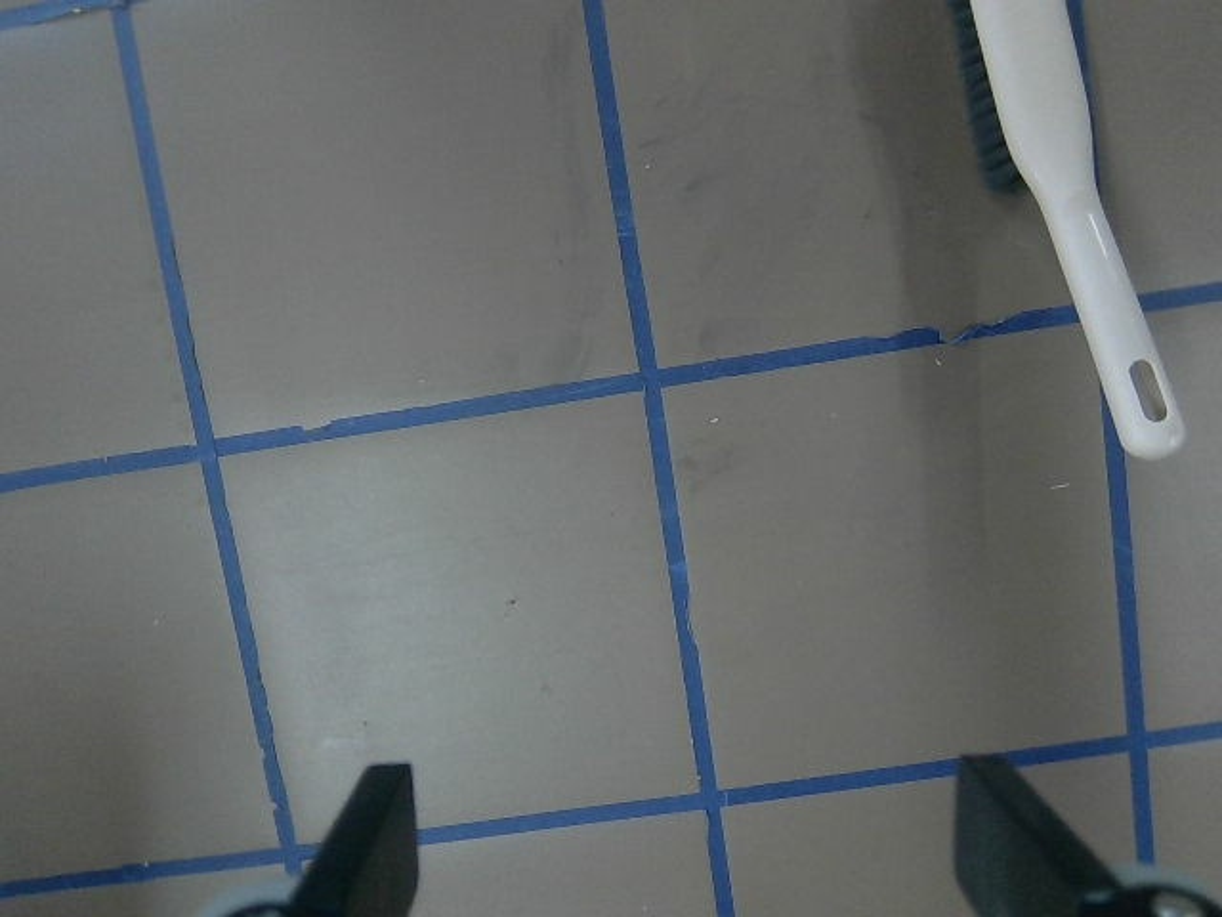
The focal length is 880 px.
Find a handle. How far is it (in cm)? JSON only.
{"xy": [1138, 392], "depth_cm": 38.2}
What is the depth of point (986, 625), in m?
0.483
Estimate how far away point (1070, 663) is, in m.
0.484
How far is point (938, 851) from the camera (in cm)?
50.1
